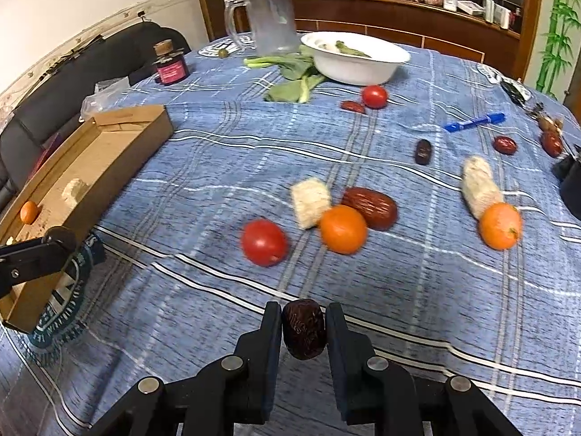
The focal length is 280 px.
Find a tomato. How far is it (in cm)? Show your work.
Position in the image: (263, 241)
Endpoints: (252, 220), (274, 264)
Apparent size = √((274 − 252)² + (264 − 220)²) = 49 px
Physical size ≈ 3.2 cm
Distance = focal length × physical size ÷ apparent size = 280 × 3.2 ÷ 49 = 18.3 cm
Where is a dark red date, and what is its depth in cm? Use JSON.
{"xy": [504, 144], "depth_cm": 23.2}
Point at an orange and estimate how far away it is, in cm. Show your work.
Position in the image: (342, 225)
Endpoints: (321, 218), (365, 241)
Apparent size = √((365 − 321)² + (241 − 218)²) = 50 px
Physical size ≈ 3.2 cm
Distance = focal length × physical size ÷ apparent size = 280 × 3.2 ÷ 50 = 17.9 cm
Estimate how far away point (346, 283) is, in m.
0.175
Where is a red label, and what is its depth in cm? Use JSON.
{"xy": [171, 74], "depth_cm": 40.8}
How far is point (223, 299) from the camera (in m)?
0.175
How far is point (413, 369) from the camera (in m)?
0.138
